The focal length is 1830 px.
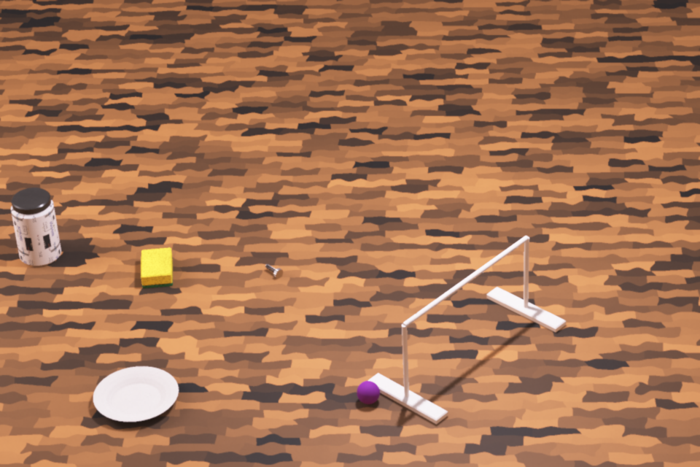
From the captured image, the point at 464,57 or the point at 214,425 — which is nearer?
the point at 214,425

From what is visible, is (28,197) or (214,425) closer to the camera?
(214,425)

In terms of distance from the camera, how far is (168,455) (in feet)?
10.050

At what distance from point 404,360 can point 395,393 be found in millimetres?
82

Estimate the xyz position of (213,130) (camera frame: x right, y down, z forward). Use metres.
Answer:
(-0.291, -0.218, 3.903)

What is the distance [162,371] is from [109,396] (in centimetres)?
10.5

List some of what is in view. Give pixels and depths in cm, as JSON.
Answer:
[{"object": "jar", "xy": [36, 227], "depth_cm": 346.8}, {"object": "ball", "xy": [368, 392], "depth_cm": 312.3}]

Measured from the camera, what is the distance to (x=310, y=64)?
411.7 cm

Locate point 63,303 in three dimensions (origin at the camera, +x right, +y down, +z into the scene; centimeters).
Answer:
(-53.4, 13.1, 342.3)

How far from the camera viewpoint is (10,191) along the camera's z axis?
3746mm

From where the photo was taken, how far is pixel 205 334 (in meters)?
3.328

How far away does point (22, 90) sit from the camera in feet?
13.392

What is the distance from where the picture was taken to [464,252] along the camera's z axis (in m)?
3.501

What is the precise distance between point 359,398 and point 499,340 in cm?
30.2

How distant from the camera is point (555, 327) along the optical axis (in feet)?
10.761

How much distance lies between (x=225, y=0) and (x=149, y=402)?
1.484 meters

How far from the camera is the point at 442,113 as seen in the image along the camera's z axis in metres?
3.919

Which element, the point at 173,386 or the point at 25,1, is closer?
the point at 173,386
